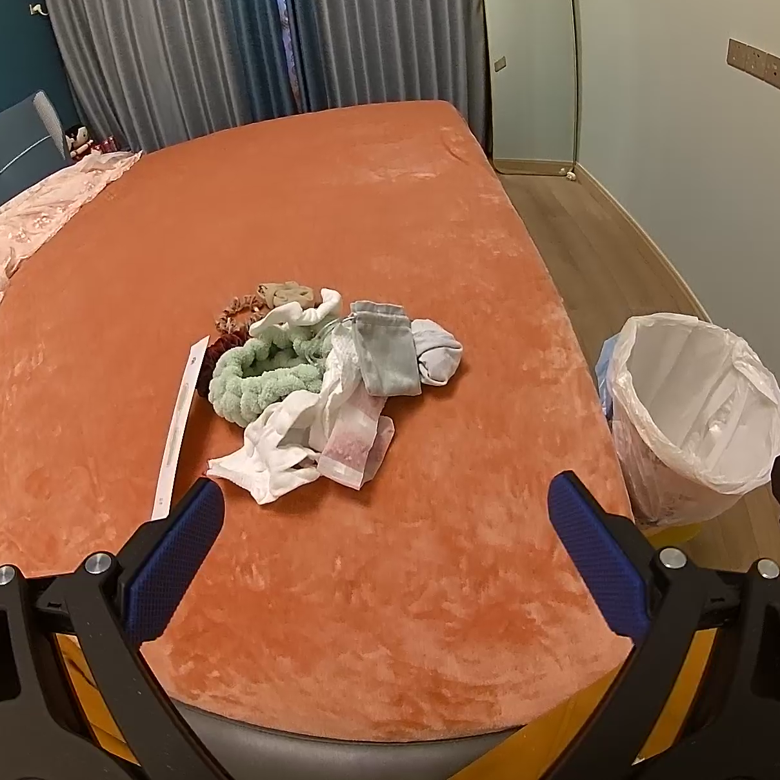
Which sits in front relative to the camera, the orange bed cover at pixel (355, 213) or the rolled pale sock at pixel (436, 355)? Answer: rolled pale sock
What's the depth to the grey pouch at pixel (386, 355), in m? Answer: 0.393
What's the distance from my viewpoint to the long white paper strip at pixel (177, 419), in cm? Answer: 39.3
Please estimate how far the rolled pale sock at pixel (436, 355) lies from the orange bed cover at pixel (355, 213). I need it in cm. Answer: 41.4
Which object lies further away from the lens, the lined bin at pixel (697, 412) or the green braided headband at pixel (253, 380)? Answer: lined bin
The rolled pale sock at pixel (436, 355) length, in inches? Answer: 2.7
